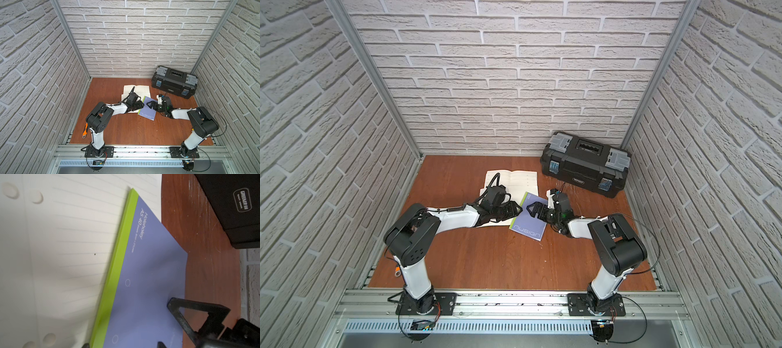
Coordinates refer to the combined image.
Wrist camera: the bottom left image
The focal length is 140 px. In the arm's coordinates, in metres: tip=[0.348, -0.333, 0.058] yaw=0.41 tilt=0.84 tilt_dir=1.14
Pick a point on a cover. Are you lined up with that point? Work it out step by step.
Cover: at (143, 280)
Spot straight below the gripper: (101, 332)
Error right in the picture ≈ 0.054 m
Error up in the picture ≈ 0.041 m
Picture right, in the arm's axes = (cos(yaw), sin(yaw)) = (cos(0.41), sin(0.41)) = (0.917, 0.399)
Picture up, in the arm's axes = (-sin(yaw), cos(yaw)) = (-0.399, 0.917)
Move = error right × picture right + error up × picture up = 0.054 × (0.917, 0.399) + 0.041 × (-0.399, 0.917) = (0.033, 0.059) m
Target = tip + move = (0.348, -0.333) + (0.033, 0.059) = (0.381, -0.274) m
Distance to move = √(0.033² + 0.059²) = 0.068 m
Lined up (within 0.02 m)? 0.068 ≥ 0.02, so no
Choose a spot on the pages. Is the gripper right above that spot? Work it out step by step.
Pages: at (38, 249)
Spot straight below the gripper: (101, 332)
Error right in the picture ≈ -0.049 m
Error up in the picture ≈ 0.063 m
Picture right, in the arm's axes = (cos(yaw), sin(yaw)) = (cos(0.41), sin(0.41)) = (0.917, 0.399)
Picture up, in the arm's axes = (-sin(yaw), cos(yaw)) = (-0.399, 0.917)
Move = error right × picture right + error up × picture up = -0.049 × (0.917, 0.399) + 0.063 × (-0.399, 0.917) = (-0.070, 0.038) m
Target = tip + move = (0.348, -0.333) + (-0.070, 0.038) = (0.278, -0.295) m
Distance to move = √((-0.070)² + 0.038²) = 0.080 m
Lined up (within 0.02 m)? 0.080 ≥ 0.02, so no
